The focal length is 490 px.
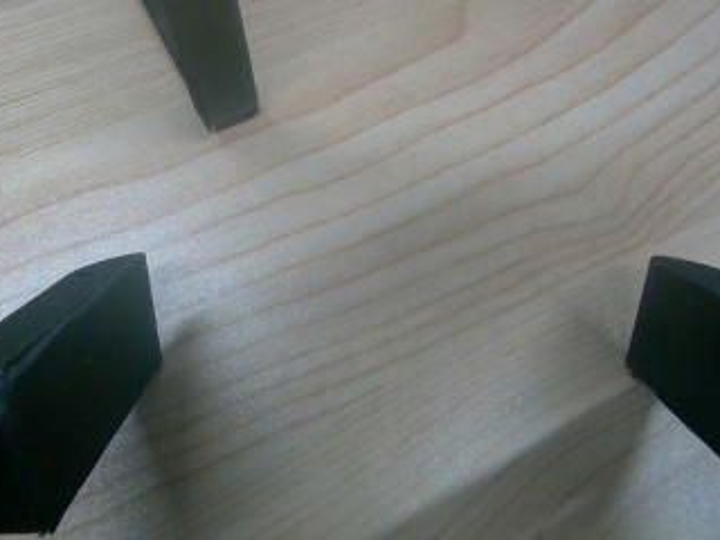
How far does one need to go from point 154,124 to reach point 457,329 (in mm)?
114

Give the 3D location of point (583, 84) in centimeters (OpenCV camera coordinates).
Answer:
(7.7, -6.4, 16.9)

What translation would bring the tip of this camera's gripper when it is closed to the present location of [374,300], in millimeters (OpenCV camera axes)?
(-5, 2, 21)

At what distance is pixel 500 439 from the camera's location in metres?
0.123

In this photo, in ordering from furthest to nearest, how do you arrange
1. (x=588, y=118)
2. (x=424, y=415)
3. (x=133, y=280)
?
(x=588, y=118) → (x=424, y=415) → (x=133, y=280)

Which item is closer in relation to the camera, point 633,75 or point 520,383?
point 520,383

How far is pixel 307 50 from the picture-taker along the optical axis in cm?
17.0

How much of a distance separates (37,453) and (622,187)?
0.524 feet

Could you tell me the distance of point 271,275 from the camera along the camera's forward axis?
135 millimetres

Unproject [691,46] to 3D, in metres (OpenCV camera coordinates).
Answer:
(0.121, -0.082, 0.178)

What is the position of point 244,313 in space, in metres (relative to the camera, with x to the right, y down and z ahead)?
(-0.031, 0.012, 0.130)

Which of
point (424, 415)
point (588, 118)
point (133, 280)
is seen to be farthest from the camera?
point (588, 118)

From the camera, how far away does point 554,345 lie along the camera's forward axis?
132 millimetres

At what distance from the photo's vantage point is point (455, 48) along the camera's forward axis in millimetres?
172

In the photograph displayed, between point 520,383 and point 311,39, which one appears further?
point 311,39

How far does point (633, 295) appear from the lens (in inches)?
5.43

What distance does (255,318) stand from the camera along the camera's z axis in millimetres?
130

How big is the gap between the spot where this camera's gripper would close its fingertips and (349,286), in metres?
0.025

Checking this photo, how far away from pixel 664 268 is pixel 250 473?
0.100 meters

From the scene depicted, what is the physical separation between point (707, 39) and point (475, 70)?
0.090 metres

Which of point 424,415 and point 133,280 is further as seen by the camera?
point 424,415

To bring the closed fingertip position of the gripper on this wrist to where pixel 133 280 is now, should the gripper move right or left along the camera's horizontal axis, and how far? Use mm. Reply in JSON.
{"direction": "left", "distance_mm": 48}

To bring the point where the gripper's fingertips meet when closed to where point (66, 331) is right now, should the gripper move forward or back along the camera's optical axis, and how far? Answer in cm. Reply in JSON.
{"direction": "back", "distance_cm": 4.7}

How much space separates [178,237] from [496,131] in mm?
104

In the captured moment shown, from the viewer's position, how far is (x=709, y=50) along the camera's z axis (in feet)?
0.583

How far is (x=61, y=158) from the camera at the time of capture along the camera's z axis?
5.72 inches

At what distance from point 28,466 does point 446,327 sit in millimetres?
98
